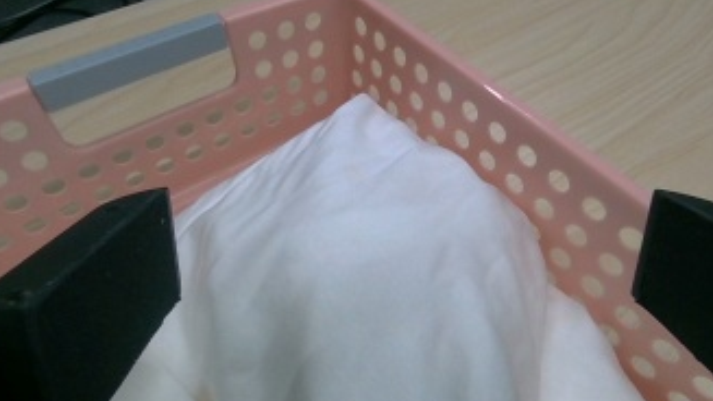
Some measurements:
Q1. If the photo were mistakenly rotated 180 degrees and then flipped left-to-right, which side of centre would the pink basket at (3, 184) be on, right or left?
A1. left

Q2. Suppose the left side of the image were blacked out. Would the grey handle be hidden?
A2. yes

